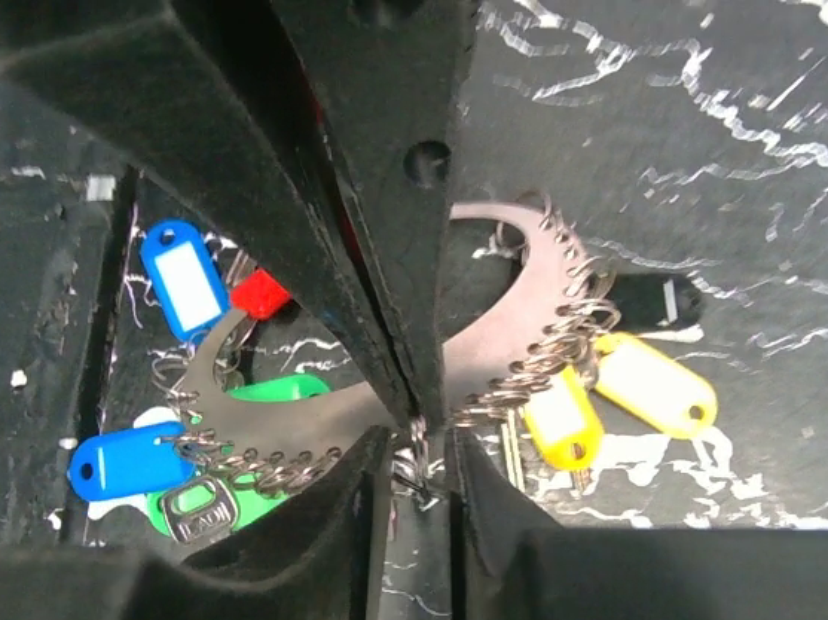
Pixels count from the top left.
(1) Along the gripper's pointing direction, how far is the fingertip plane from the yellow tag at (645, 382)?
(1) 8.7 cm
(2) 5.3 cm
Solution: (2)
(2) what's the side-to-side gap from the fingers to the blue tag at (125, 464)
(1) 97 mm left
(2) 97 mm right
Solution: (1)
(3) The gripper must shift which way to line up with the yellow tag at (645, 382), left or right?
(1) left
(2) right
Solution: (2)
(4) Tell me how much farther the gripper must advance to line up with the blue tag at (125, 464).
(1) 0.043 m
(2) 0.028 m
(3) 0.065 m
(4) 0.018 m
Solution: (2)
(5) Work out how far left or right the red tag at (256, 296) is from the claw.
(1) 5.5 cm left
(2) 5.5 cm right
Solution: (1)
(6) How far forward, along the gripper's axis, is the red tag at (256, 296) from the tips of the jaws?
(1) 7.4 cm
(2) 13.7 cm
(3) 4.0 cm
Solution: (1)
